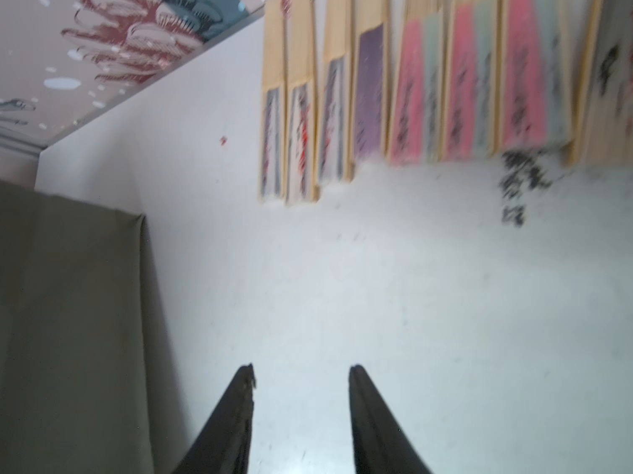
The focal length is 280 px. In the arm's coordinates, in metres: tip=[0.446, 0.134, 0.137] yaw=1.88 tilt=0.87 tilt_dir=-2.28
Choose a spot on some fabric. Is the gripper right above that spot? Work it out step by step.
Fabric: pixel (23, 364)
Spot straight below the gripper: (394, 337)
Error right in the picture ≈ -0.257 m
Error up in the picture ≈ -0.024 m
Picture right, in the arm's axes = (cos(yaw), sin(yaw)) = (cos(1.88), sin(1.88)) = (-0.304, 0.953)
Picture up, in the arm's axes = (-sin(yaw), cos(yaw)) = (-0.953, -0.304)
Move = error right * picture right + error up * picture up = -0.257 * (-0.304, 0.953) + (-0.024) * (-0.953, -0.304) = (0.101, -0.238) m
Target = tip + move = (0.446, 0.134) + (0.101, -0.238) = (0.547, -0.104) m
Length of the move = sqrt(0.101^2 + (-0.238)^2) = 0.259 m
Lined up (within 0.02 m)? 0.259 >= 0.02, so no
